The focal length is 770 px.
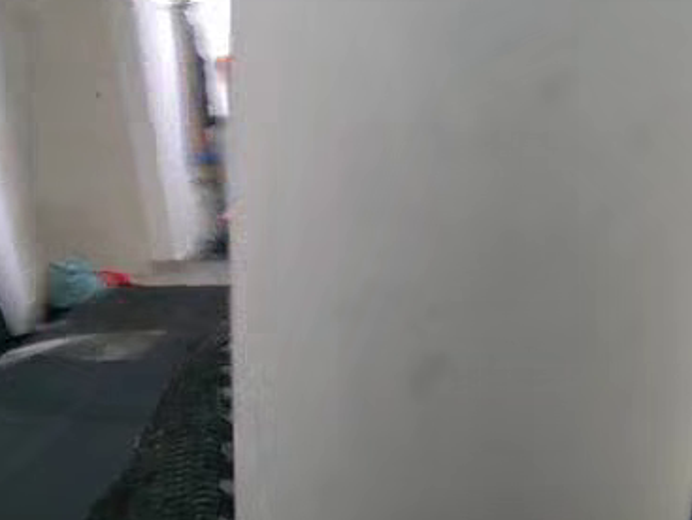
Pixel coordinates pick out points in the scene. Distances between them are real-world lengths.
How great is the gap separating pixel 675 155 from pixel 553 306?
1.4 centimetres

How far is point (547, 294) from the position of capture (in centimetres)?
5.4

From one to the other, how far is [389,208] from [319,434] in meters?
0.017

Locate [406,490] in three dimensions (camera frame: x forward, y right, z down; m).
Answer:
(0.052, 0.004, 0.016)

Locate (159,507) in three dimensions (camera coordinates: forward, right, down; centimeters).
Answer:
(6.0, -1.5, 2.0)

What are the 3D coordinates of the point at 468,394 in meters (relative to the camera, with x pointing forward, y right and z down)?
(0.053, 0.009, 0.010)

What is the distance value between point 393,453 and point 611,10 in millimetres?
33

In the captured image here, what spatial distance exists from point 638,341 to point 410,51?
1.07 inches

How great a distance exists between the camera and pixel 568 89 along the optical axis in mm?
53

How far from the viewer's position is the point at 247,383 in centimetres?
5.7

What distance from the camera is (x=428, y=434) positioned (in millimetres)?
53

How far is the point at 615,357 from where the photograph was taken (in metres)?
0.056

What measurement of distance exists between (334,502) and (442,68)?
31 mm

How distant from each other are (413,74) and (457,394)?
0.074 ft

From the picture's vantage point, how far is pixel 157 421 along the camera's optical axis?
0.225 feet

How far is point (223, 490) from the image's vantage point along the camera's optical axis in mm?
61

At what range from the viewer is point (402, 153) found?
54 millimetres

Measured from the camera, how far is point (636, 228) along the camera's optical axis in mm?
56
